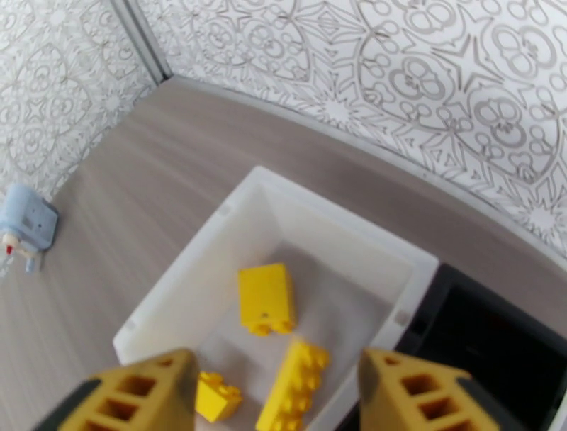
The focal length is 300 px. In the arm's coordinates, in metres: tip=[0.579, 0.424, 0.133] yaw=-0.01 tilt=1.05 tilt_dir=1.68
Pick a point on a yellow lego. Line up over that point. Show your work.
Yellow lego: pixel (305, 361)
Spot straight below the gripper: (314, 372)
Error right in the picture ≈ -0.005 m
Error up in the picture ≈ 0.008 m
Picture right, in the arm's axes = (cos(yaw), sin(yaw)) = (cos(-0.01), sin(-0.01)) = (1.000, -0.010)
Picture up, in the arm's axes = (-sin(yaw), cos(yaw)) = (0.010, 1.000)
Move = error right × picture right + error up × picture up = -0.005 × (1.000, -0.010) + 0.008 × (0.010, 1.000) = (-0.005, 0.008) m
Target = tip + move = (0.579, 0.424) + (-0.005, 0.008) = (0.574, 0.432) m
Distance to move = √((-0.005)² + 0.008²) = 0.009 m
Lined up to begin with (within 0.02 m)? 0.009 < 0.02, so yes
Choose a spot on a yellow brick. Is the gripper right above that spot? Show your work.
Yellow brick: pixel (219, 400)
Spot straight below the gripper: (314, 372)
Error right in the picture ≈ -0.059 m
Error up in the picture ≈ -0.020 m
Picture right, in the arm's axes = (cos(yaw), sin(yaw)) = (cos(-0.01), sin(-0.01)) = (1.000, -0.010)
Picture up, in the arm's axes = (-sin(yaw), cos(yaw)) = (0.010, 1.000)
Move = error right × picture right + error up × picture up = -0.059 × (1.000, -0.010) + (-0.020) × (0.010, 1.000) = (-0.059, -0.019) m
Target = tip + move = (0.579, 0.424) + (-0.059, -0.019) = (0.520, 0.405) m
Distance to move = √((-0.059)² + (-0.019)²) = 0.062 m
Lined up (within 0.02 m)? 0.062 ≥ 0.02, so no
